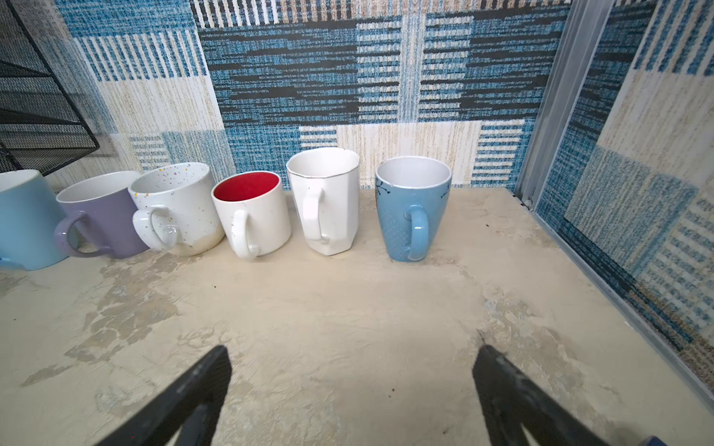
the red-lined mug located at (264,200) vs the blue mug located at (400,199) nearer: blue mug
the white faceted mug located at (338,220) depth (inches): 11
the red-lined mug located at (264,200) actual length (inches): 4
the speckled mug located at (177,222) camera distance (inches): 12
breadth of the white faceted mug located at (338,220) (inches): 3
